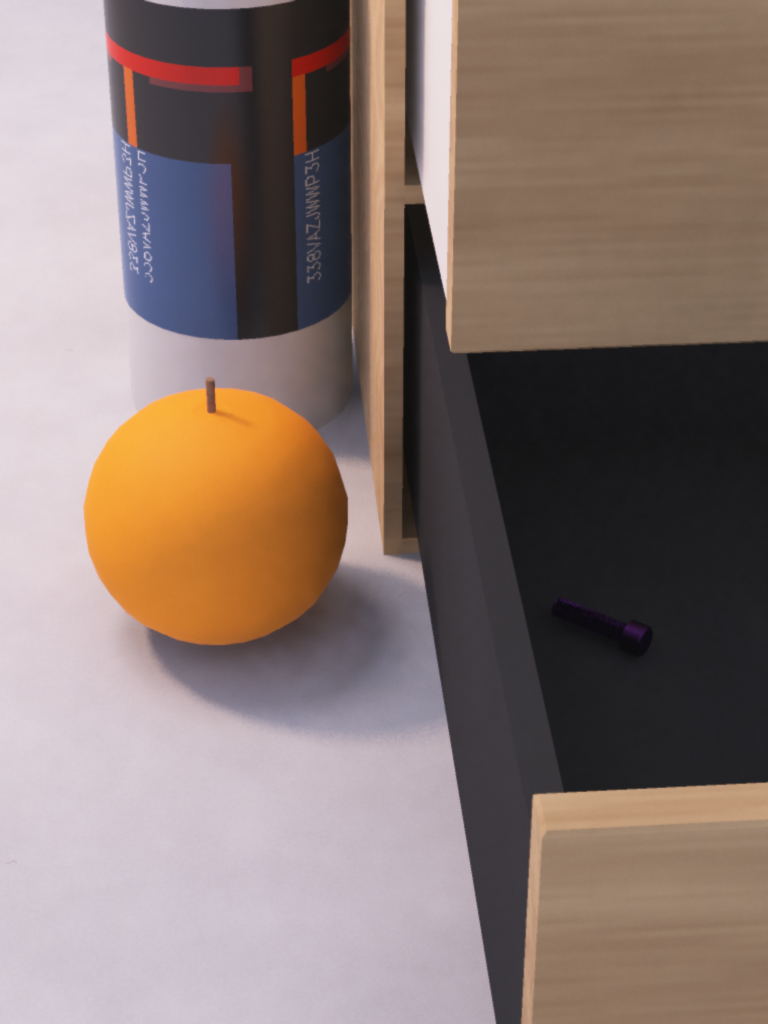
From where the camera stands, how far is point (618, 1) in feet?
1.573

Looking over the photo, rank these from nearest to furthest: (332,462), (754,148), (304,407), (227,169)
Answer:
(754,148), (332,462), (227,169), (304,407)

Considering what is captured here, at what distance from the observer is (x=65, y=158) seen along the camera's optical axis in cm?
91.7

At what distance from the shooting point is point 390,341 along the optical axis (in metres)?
0.633

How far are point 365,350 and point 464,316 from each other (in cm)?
20.5

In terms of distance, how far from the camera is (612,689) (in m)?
0.604

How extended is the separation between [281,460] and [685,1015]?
0.742 ft

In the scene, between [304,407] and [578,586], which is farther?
[304,407]

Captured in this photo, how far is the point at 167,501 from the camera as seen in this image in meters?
0.593

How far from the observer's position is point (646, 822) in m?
0.398

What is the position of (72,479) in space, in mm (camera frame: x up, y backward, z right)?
(10, -709, -100)

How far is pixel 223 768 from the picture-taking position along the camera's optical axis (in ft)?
1.932

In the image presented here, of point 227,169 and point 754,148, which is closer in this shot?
point 754,148

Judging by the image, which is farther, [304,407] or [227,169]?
[304,407]

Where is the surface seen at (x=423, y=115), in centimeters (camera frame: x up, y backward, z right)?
(10.7, -59.2, 1.1)

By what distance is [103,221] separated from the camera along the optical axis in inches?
34.14

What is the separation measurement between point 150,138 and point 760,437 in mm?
217

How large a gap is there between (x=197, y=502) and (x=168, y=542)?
13mm

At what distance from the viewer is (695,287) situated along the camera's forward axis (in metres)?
0.520

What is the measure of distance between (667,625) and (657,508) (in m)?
0.061

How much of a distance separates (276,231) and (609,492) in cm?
13.2

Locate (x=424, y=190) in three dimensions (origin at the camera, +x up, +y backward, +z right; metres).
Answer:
(0.087, -0.599, 0.011)

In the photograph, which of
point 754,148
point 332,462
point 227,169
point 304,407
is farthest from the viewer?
point 304,407
